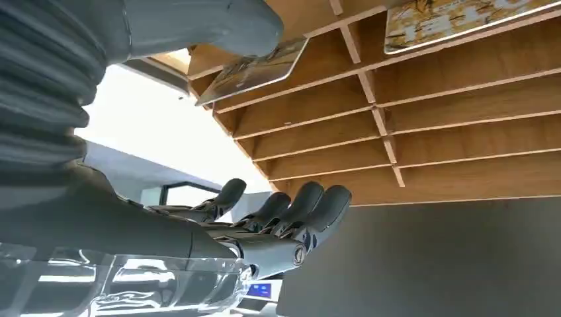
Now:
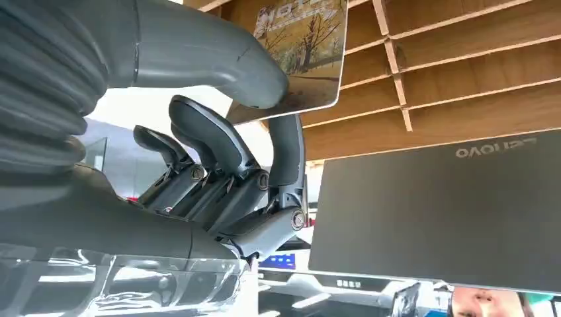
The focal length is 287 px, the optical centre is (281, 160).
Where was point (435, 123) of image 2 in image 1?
[426, 183]
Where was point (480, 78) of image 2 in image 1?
[469, 145]
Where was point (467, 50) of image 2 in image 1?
[455, 120]
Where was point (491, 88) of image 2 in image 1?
[479, 155]
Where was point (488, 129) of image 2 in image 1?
[477, 193]
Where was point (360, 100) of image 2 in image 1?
[352, 156]
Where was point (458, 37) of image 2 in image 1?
[446, 106]
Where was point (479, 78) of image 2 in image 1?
[468, 145]
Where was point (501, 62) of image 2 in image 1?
[488, 131]
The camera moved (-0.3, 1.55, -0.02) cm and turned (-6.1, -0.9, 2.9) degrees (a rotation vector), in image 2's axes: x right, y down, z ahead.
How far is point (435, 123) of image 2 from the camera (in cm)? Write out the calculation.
Same point in image 1: (426, 183)
Lens distortion: small
Without the rotation = (426, 183) rotated by (6.1, 0.9, -2.9) degrees = (432, 145)
Disparity in y = 145 − 123 = 22 px
Pixels from centre = 145 − 160 = -15 px
Depth = (focal length × move down − pixels from centre × move ahead) / disparity = (287 × 1.55 − (-15) × (-0.02)) / 22 = (444.85 − 0.3) / 22 = 444.55 / 22 = 20.2 cm
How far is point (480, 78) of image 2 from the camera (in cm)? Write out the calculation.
Same point in image 1: (469, 145)
Lens distortion: small
Without the rotation = (469, 145) rotated by (6.1, 0.9, -2.9) degrees = (476, 104)
Disparity in y = 104 − 78 = 26 px
Pixels from centre = 104 − 160 = -56 px
Depth = (focal length × move down − pixels from centre × move ahead) / disparity = (287 × 1.55 − (-56) × (-0.02)) / 26 = (444.85 − 1.12) / 26 = 443.73 / 26 = 17.1 cm
